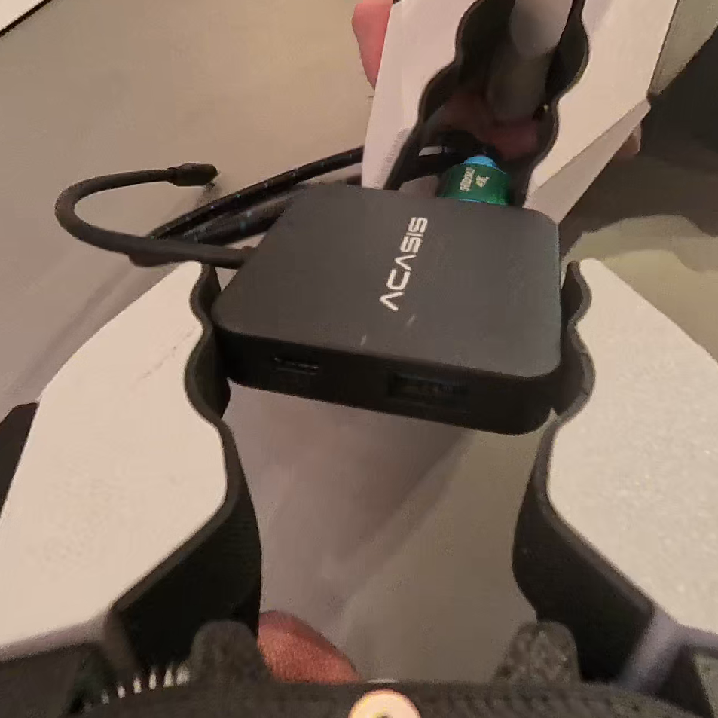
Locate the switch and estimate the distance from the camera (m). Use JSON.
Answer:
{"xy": [393, 293], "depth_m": 0.112}

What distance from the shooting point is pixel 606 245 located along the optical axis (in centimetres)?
26.1

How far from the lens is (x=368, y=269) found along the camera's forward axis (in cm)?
11.8

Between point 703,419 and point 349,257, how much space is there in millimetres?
69

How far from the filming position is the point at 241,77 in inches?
11.84

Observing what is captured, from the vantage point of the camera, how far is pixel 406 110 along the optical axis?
0.156 m

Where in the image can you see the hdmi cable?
(472, 185)

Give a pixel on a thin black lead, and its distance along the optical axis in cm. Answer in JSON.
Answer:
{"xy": [70, 210], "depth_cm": 20.0}

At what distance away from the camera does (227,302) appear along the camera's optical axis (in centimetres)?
11.2

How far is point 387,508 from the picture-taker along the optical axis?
0.210 metres

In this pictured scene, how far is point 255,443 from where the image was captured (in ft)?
0.719

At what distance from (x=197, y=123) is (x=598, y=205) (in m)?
0.194

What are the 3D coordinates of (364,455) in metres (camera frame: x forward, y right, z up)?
(0.218, 0.002, -0.033)

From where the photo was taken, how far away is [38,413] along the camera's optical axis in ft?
0.291

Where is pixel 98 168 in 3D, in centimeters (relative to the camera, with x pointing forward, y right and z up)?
(27.2, -11.6, 8.7)
